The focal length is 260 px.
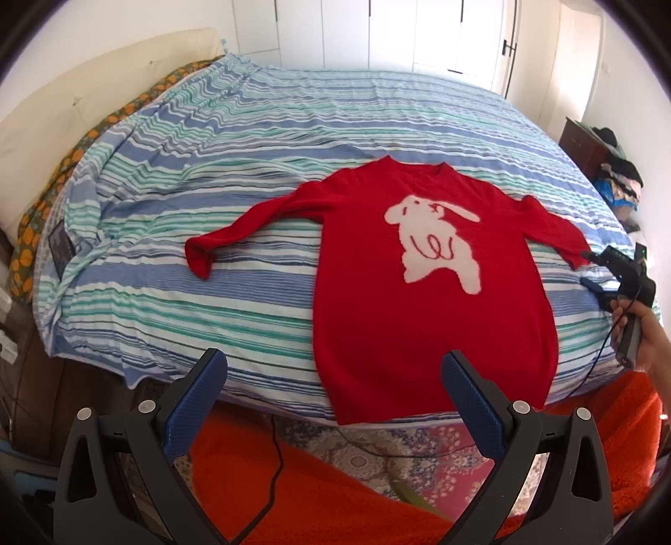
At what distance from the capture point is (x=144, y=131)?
53.5cm

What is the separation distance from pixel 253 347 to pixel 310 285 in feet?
0.360

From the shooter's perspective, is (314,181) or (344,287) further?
(314,181)

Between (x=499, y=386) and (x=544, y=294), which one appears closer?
(x=499, y=386)

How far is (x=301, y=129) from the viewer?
646 mm

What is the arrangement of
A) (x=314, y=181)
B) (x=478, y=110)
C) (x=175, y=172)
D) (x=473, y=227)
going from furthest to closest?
(x=478, y=110)
(x=175, y=172)
(x=314, y=181)
(x=473, y=227)

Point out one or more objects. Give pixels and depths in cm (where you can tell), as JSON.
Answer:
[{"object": "patterned rug", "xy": [377, 452], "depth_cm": 59.0}, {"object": "cream headboard", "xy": [62, 112]}, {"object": "orange blanket", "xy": [335, 494]}, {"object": "red sweater", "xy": [420, 294], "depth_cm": 32.2}, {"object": "black cable", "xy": [281, 463]}, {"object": "striped bed cover", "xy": [209, 176], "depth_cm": 52.0}]

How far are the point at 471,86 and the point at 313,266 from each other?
1.709m

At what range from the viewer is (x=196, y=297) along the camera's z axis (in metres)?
0.330

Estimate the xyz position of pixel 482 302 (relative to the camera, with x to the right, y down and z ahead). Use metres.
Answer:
(0.203, 0.035, 0.307)

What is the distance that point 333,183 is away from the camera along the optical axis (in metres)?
0.475

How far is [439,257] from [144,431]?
14.90 inches

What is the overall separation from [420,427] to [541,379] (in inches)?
7.00

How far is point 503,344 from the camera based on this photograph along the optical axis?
27.1 centimetres

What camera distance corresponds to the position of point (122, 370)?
0.993 feet

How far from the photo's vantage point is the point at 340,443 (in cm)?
61.0

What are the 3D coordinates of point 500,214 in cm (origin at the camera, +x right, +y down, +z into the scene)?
(33.2, -12.2, 42.0)

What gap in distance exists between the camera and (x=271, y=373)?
28.1 centimetres
